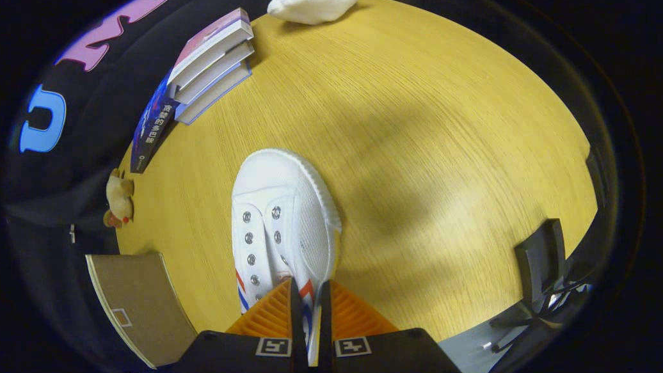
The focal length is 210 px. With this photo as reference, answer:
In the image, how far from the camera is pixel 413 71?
0.587 ft

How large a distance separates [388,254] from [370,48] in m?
0.261

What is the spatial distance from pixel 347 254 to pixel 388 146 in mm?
116

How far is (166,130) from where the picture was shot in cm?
36.0

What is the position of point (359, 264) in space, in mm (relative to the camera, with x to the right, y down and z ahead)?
(26, 78, 172)

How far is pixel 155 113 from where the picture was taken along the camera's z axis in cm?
27.8

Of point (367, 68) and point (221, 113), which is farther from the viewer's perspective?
point (221, 113)

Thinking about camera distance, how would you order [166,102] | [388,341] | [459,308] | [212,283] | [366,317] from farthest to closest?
[166,102] > [212,283] > [459,308] > [366,317] > [388,341]

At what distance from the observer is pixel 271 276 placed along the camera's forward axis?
131mm

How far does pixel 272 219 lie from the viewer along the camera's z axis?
0.146 m

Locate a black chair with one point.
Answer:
[541,276]

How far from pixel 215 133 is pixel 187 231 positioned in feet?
0.604

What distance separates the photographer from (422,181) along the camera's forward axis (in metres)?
0.165

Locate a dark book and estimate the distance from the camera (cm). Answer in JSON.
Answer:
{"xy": [150, 125], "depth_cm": 29.3}

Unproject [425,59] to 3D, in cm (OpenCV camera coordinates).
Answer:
(10.8, -16.5, 17.5)

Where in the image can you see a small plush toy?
(119, 199)

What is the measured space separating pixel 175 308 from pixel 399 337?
410 mm

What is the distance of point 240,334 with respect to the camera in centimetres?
6.6

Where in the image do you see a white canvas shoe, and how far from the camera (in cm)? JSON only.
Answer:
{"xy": [282, 218], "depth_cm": 14.3}

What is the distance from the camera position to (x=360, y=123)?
7.63 inches

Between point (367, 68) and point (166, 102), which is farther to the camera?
point (166, 102)

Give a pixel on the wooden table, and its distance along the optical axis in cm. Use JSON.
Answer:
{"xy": [442, 154], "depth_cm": 16.1}
